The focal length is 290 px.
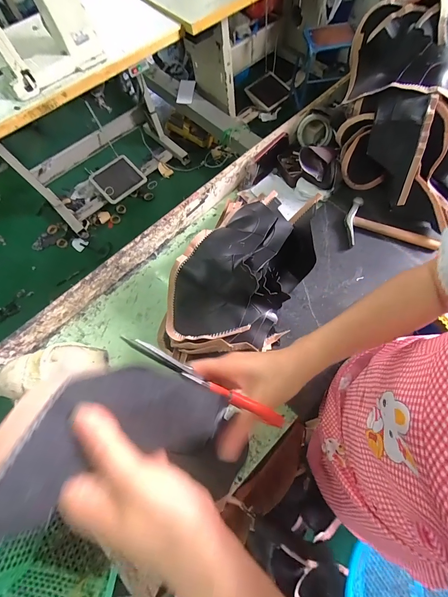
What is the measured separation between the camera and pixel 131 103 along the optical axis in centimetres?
205.5

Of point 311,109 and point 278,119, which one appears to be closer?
point 311,109

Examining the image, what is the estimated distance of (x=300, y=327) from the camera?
66.6cm

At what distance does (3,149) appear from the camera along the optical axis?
1.326 metres

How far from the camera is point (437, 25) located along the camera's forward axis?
0.614 metres

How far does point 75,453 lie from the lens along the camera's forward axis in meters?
0.198

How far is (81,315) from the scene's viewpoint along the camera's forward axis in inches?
29.13

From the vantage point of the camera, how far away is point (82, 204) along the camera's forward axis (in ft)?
5.711

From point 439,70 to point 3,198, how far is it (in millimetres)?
2154

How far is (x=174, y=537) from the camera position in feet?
0.578

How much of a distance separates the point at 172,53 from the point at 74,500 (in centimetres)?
255.0

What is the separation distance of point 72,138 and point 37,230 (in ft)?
2.543

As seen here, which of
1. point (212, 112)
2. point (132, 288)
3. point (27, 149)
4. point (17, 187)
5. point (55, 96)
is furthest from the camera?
point (27, 149)

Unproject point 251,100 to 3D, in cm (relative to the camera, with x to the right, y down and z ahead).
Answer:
(18.4, -132.0, 182.8)

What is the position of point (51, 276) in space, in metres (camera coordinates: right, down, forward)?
(-0.911, -0.132, 1.644)

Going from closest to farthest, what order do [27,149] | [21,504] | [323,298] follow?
[21,504] → [323,298] → [27,149]

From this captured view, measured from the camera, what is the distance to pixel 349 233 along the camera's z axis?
28.04 inches

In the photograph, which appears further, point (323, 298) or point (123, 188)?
point (123, 188)

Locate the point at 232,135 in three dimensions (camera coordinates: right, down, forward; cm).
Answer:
(5.0, -87.9, 150.2)

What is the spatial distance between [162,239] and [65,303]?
0.264m

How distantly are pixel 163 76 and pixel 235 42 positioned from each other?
1.575 ft

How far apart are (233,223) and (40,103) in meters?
0.886

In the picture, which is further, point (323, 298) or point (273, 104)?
point (273, 104)
